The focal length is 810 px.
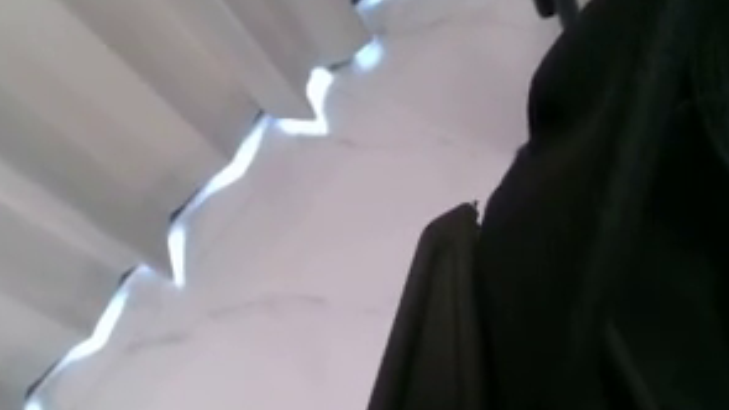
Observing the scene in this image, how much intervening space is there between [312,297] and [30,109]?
523 mm

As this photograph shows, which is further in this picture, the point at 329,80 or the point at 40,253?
the point at 329,80

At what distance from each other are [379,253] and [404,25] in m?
0.495

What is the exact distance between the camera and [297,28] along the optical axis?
1.525m

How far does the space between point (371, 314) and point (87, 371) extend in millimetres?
553

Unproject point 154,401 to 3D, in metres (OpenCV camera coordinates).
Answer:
(-0.356, 0.336, 1.381)

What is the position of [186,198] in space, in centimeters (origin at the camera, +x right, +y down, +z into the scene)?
(-33.4, -0.9, 155.9)

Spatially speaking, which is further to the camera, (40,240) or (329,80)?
(329,80)

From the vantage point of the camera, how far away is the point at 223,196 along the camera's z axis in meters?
1.560

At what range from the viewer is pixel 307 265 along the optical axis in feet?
4.604

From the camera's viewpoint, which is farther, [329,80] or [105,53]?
[329,80]

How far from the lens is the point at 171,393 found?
4.515 feet

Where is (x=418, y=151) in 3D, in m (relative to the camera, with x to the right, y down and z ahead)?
(0.097, -0.092, 1.431)

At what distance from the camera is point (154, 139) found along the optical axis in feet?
4.764

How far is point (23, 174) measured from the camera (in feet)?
4.146

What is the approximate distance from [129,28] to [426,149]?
524mm

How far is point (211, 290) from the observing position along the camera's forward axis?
145.6 centimetres

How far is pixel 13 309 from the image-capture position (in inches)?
54.08

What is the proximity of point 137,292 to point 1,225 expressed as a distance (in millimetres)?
293

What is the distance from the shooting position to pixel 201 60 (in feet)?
4.779

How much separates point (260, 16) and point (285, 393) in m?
0.654
